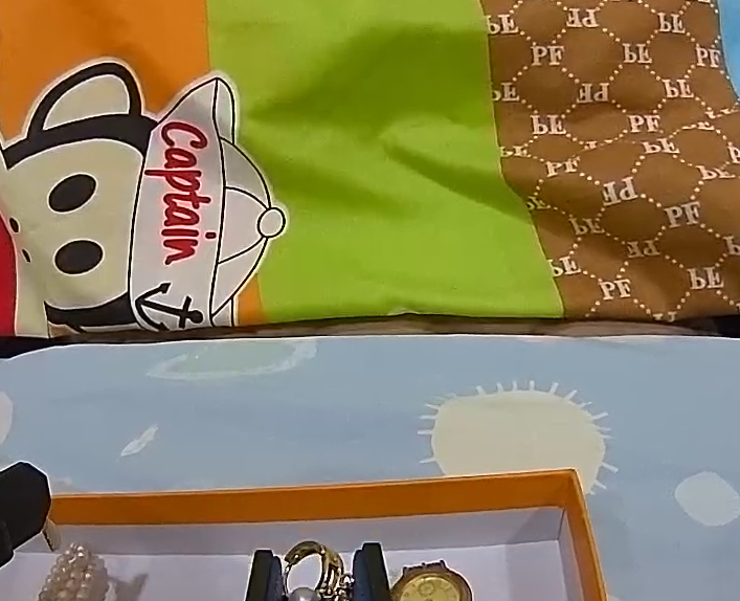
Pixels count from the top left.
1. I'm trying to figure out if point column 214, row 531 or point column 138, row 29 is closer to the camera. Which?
Point column 214, row 531.
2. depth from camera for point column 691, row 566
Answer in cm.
~17 cm.
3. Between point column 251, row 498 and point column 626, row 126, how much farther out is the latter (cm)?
~14 cm.
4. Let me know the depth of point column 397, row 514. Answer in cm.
~18 cm.
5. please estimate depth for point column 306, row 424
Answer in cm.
~24 cm.
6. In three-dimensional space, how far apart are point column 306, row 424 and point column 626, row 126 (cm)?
~23 cm.
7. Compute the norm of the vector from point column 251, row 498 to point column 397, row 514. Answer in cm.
~4 cm.
